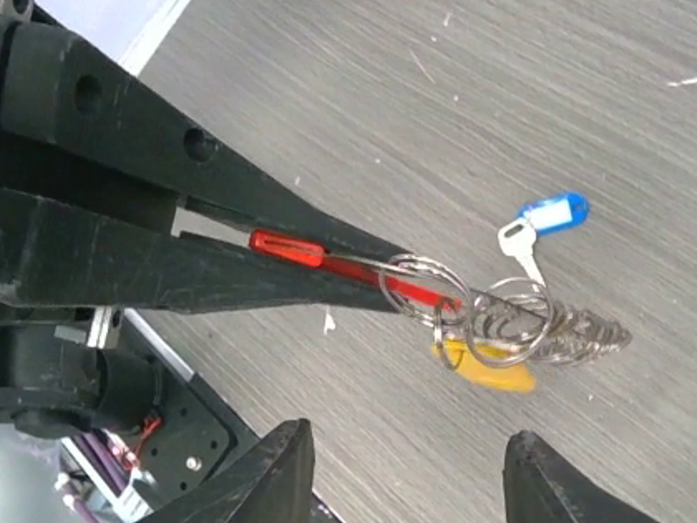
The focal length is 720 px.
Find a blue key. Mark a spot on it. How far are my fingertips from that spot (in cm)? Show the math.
Where the fingertips would meet: pixel (404, 445), depth: about 14.9 cm
Blue key: pixel (553, 215), depth: about 47.6 cm
Forward = object depth - fingertip depth = 47.6 - 14.9 = 32.7 cm
Right of the fingertips: about 9.2 cm
Down from the fingertips: about -11.2 cm
Distance = sqrt(forward^2 + right^2 + down^2) = sqrt(32.7^2 + 9.2^2 + (-11.2)^2) = 35.8 cm
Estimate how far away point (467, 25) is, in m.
0.532
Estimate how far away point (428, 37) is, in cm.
54.3
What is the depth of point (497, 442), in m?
0.468
